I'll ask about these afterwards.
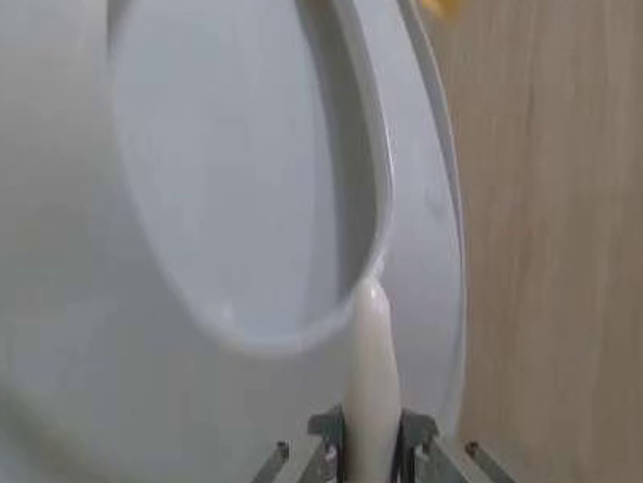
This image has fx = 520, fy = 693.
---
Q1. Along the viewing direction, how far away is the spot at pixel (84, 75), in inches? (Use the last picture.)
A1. ~9.4 in.

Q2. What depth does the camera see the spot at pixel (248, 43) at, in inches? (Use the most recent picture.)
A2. ~16.0 in.

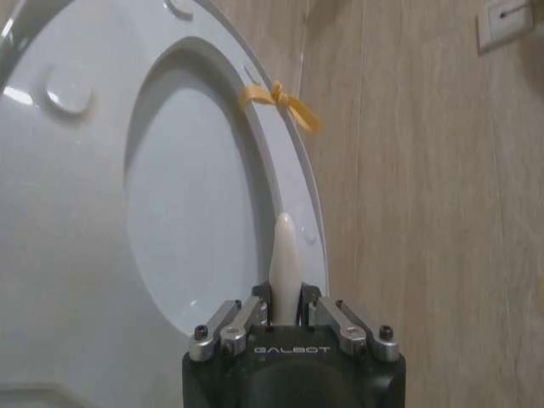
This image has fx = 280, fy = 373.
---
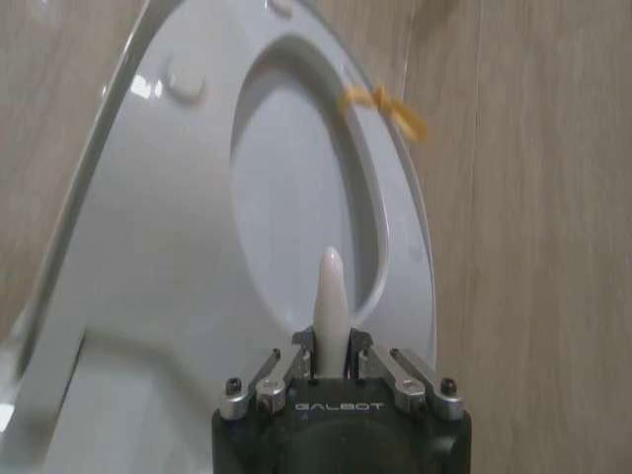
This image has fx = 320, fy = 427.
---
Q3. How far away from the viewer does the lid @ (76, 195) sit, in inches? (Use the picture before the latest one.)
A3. ~8.1 in.

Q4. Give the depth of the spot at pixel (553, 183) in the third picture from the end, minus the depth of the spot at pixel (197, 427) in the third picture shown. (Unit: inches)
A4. 17.6 in.

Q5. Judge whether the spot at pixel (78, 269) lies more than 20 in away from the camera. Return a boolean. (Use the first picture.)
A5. False

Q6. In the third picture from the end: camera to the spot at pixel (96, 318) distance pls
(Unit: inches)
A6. ~9.3 in.

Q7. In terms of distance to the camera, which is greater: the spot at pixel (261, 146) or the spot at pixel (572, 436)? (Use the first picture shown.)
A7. The spot at pixel (572, 436).

